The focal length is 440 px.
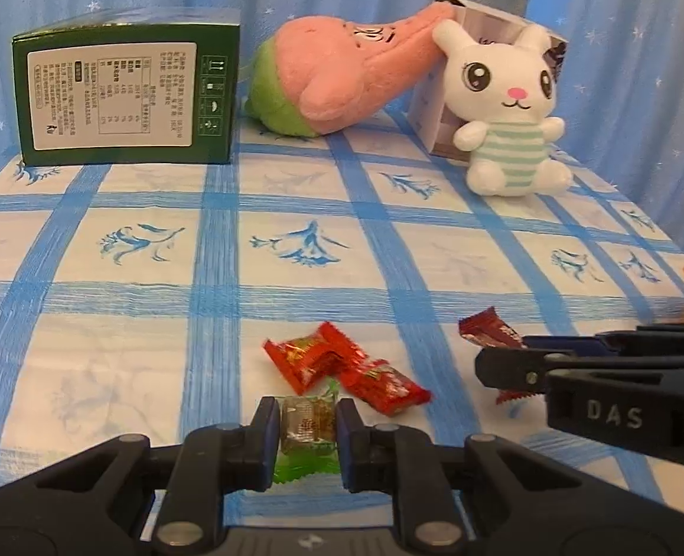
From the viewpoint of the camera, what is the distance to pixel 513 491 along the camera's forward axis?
6.9 cm

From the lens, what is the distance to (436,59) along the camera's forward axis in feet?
1.43

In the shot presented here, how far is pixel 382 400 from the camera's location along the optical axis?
0.20 metres

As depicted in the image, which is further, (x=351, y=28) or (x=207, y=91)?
(x=351, y=28)

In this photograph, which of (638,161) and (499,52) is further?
(638,161)

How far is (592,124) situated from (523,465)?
0.81 m

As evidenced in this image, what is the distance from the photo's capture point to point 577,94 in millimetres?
674

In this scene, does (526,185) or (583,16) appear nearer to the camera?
(526,185)

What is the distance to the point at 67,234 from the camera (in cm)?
26.8

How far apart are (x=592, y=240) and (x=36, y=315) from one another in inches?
19.49

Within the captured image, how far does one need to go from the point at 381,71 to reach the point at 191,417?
398 mm

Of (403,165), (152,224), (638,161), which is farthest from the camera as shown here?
(638,161)

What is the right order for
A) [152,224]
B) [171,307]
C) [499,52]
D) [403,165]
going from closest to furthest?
1. [171,307]
2. [152,224]
3. [499,52]
4. [403,165]

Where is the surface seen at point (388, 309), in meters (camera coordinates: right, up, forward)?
(0.029, -0.019, 0.274)

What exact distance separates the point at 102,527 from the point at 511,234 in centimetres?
39.3

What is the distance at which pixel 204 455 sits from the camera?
0.08 metres

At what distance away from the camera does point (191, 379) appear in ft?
0.67

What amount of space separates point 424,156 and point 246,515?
1.411 feet

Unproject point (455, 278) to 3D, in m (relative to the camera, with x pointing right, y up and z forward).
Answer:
(0.082, 0.001, 0.313)

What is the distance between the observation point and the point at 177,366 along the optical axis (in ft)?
0.69

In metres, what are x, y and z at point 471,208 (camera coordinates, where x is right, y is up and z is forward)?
(0.125, 0.067, 0.410)

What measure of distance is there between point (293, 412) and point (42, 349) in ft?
0.51

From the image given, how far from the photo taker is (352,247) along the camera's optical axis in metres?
0.32
